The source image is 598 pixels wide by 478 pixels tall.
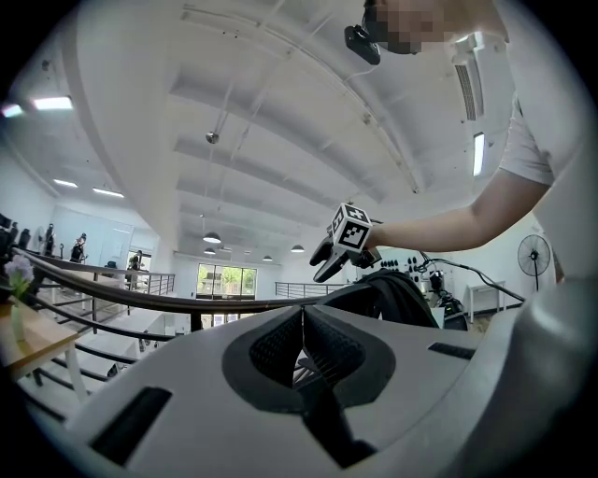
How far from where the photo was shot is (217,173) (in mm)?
3167

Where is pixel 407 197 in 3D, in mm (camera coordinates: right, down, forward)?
(3284, -1250, 3633)

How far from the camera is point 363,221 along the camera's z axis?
279 millimetres

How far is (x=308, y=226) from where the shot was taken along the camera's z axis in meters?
6.372

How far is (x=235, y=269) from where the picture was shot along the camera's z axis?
7025mm

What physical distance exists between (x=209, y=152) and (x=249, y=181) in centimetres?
127.4

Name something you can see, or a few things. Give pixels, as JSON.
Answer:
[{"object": "dark clothing", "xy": [403, 293]}]

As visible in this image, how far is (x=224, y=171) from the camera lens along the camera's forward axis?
3.132 m

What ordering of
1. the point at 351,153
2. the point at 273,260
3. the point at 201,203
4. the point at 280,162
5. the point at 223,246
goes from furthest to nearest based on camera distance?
1. the point at 273,260
2. the point at 223,246
3. the point at 201,203
4. the point at 280,162
5. the point at 351,153

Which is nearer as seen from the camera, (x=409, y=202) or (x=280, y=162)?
(x=280, y=162)

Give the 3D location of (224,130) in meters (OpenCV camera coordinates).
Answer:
(-1.412, -2.022, 2.072)

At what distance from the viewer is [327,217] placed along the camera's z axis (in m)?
5.761

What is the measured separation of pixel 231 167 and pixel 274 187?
4.372ft

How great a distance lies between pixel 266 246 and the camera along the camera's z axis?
7.466 m

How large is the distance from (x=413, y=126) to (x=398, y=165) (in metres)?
0.896

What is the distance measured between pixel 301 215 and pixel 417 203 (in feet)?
13.320

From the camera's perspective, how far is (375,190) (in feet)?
12.497

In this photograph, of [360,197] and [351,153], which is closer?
[351,153]
